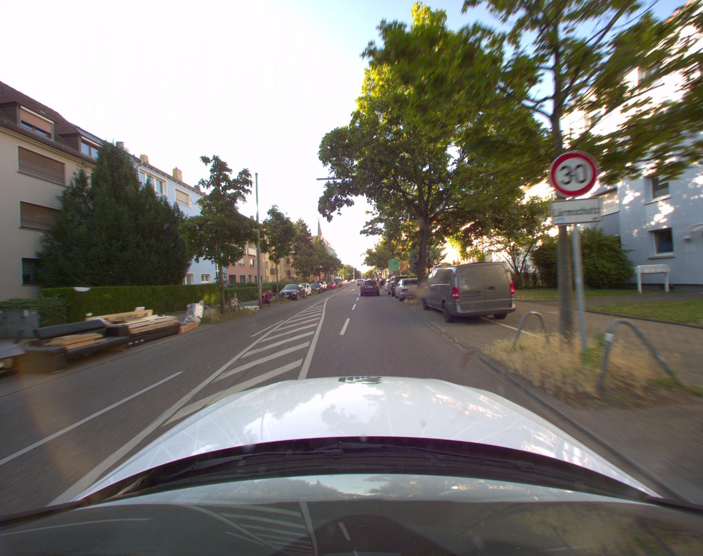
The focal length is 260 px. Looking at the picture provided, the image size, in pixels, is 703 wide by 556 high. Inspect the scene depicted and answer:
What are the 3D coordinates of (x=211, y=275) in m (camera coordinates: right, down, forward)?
(-17.07, -0.16, 31.00)

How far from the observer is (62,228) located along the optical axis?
49.1 ft

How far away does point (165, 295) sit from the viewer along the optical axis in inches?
587

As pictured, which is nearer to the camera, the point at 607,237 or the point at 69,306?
the point at 69,306

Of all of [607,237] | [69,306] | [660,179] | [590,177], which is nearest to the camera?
[590,177]

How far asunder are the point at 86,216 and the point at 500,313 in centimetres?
2166

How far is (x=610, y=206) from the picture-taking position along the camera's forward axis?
15.7 meters

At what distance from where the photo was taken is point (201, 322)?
37.4ft

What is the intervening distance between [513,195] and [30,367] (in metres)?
10.4

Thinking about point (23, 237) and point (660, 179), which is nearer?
point (660, 179)

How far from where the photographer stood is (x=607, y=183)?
14.5ft

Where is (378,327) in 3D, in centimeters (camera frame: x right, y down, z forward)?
(68, 156, 822)

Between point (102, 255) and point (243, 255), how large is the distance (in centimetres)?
743

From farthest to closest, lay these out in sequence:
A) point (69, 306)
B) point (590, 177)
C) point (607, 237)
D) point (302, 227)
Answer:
point (302, 227)
point (607, 237)
point (69, 306)
point (590, 177)

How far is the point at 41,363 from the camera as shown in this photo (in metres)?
5.54

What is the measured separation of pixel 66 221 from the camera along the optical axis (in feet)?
48.5

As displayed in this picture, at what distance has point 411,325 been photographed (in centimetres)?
829

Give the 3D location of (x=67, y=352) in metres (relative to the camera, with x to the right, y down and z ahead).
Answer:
(-6.18, 1.61, 5.63)

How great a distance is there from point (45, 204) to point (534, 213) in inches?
1035

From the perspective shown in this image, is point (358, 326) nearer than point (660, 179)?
No

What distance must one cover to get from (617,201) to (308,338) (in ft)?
63.2

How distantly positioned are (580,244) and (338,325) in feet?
49.1

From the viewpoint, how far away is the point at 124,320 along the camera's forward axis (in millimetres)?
7631
